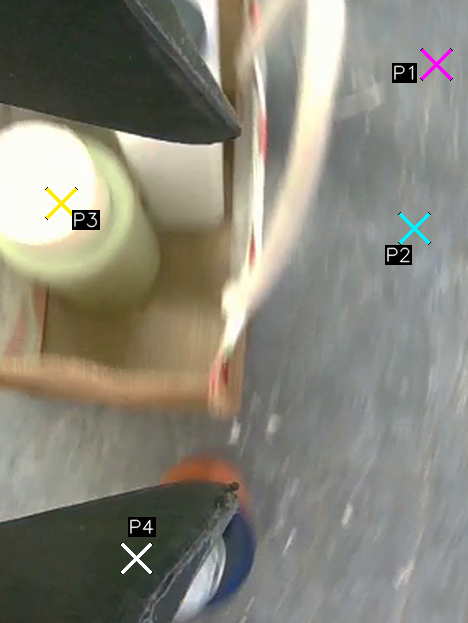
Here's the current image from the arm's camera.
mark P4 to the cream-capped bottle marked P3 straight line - 7 in
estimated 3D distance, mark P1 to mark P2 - 5 in
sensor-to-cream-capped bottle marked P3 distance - 10 in
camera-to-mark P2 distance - 17 in
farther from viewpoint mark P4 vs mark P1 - Mark P1
